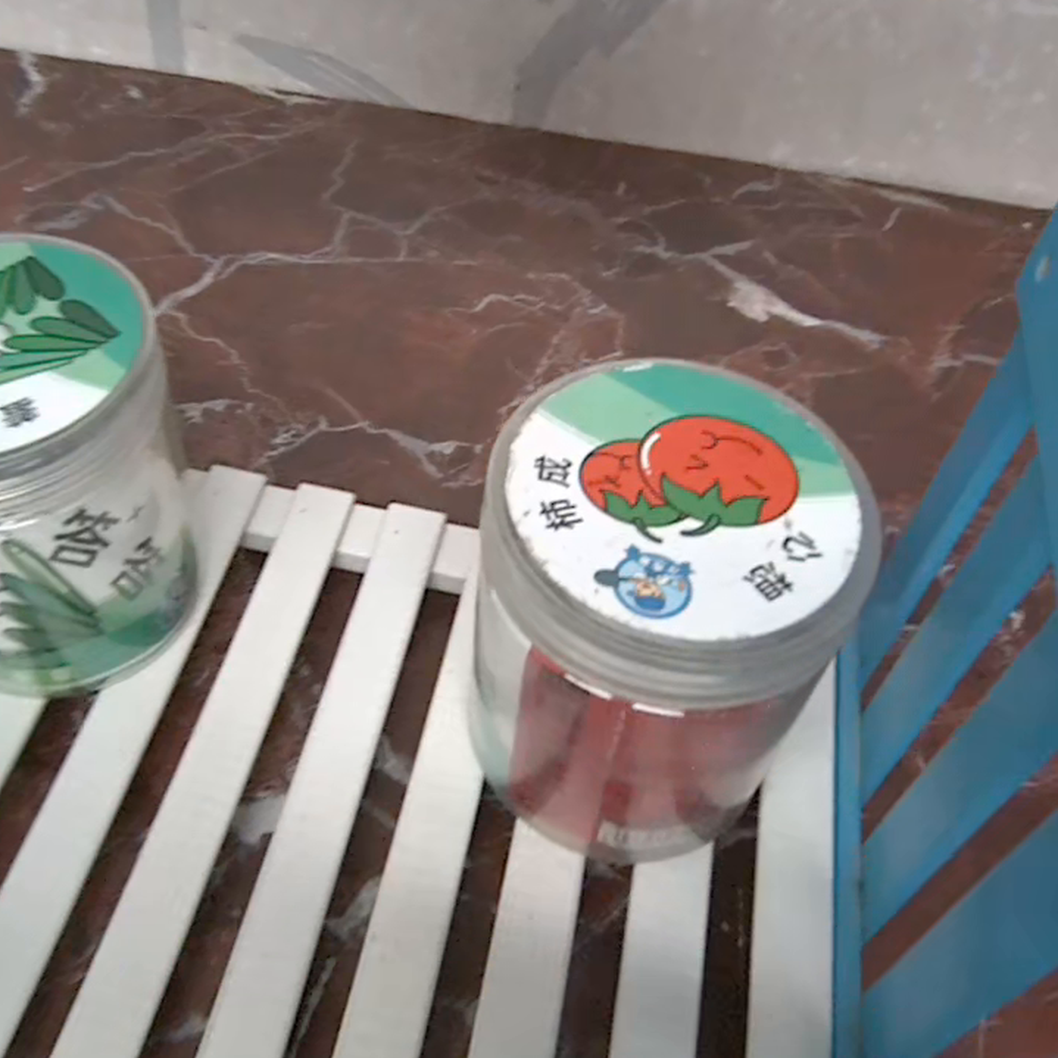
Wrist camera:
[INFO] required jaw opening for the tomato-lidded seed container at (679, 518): 7 cm
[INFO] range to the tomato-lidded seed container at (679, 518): 21 cm
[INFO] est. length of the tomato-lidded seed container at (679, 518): 11 cm
